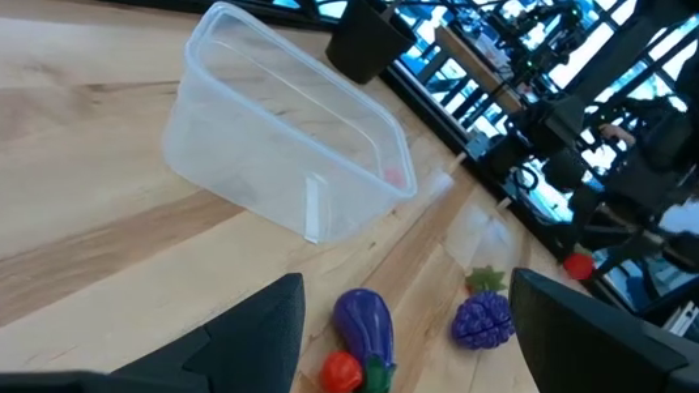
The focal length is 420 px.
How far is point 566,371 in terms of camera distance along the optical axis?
3.06 inches

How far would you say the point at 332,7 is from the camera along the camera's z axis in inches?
28.65

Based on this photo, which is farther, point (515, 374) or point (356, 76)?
point (356, 76)

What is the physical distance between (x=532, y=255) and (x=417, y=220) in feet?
0.924

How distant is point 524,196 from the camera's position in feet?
2.456

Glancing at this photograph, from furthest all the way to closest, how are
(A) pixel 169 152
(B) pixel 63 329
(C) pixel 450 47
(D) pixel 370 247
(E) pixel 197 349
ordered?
(C) pixel 450 47 > (D) pixel 370 247 > (A) pixel 169 152 > (B) pixel 63 329 > (E) pixel 197 349

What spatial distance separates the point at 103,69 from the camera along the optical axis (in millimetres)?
314

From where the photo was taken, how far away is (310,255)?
320 millimetres

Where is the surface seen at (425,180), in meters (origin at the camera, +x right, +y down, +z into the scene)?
(0.104, -0.021, 0.572)

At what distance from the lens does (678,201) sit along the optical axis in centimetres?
40.5

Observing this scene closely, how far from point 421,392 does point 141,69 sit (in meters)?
0.326

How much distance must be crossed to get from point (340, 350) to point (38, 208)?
187mm

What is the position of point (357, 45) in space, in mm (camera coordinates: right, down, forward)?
(13, -224, 636)

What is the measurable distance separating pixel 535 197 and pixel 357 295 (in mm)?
580

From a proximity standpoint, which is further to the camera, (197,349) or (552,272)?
(552,272)

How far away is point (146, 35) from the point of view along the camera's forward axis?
37.7cm

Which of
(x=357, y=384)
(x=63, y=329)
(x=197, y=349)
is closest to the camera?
(x=197, y=349)

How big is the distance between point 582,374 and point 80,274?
0.714 feet

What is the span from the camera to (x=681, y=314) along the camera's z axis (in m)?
0.650

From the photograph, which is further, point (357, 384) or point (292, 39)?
point (292, 39)

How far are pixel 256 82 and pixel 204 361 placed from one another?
1.074ft

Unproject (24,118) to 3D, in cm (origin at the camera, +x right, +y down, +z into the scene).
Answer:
(-18.3, -4.4, 24.6)

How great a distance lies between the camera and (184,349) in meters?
0.066
